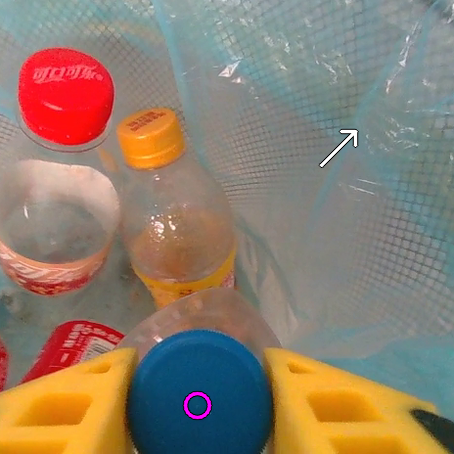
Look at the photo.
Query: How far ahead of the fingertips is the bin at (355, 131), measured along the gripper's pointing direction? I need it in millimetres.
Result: 64 mm.
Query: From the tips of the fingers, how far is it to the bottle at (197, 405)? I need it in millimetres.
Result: 21 mm.
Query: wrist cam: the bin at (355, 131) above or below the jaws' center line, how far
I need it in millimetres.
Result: Up 43 mm.
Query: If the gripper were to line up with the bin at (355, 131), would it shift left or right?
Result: Right.
